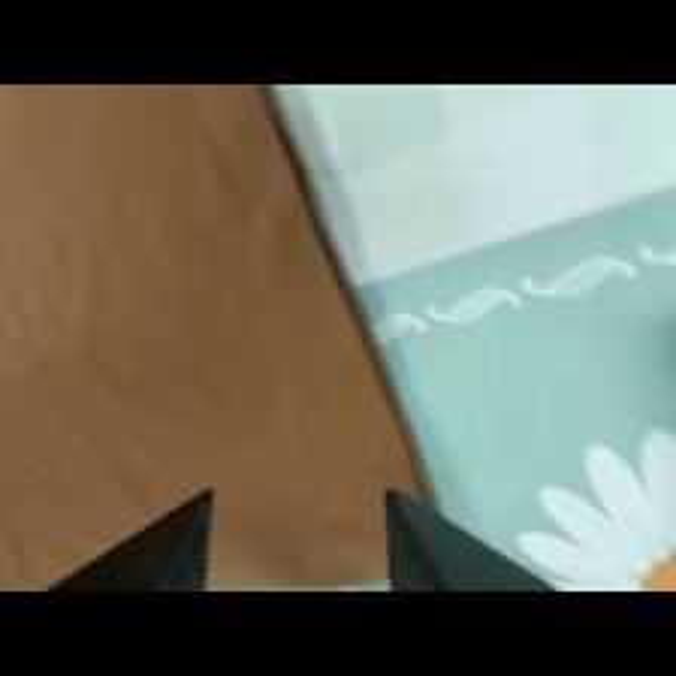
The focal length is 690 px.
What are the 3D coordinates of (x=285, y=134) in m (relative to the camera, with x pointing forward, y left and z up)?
(0.267, 0.003, 0.093)

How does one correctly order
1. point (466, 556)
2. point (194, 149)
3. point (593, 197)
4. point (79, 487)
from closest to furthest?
1. point (466, 556)
2. point (593, 197)
3. point (194, 149)
4. point (79, 487)

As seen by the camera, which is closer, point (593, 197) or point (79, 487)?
point (593, 197)

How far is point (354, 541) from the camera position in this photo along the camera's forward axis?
302 millimetres

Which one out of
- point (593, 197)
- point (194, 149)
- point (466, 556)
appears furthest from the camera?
point (194, 149)

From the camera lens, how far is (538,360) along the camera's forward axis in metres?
0.237

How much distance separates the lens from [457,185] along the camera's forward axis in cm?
23.7

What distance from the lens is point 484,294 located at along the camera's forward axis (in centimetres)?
24.1

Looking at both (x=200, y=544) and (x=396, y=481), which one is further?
(x=396, y=481)

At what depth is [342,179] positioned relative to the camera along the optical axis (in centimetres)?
26.0

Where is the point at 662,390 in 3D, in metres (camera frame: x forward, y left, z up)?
(0.219, -0.116, -0.005)

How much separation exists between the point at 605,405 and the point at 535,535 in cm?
5.7

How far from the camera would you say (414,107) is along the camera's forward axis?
23.8 cm

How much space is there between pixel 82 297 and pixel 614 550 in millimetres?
267

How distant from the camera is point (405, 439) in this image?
0.274 m

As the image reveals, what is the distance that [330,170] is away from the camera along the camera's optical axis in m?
0.262

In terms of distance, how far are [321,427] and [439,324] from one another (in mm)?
72

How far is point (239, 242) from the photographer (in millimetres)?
293

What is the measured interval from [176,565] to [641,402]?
15.8 cm

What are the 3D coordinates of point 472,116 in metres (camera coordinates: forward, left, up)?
(0.228, -0.059, 0.085)

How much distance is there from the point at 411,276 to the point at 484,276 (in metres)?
0.027

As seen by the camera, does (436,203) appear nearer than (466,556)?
No

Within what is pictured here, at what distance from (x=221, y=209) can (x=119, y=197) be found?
6.0 cm
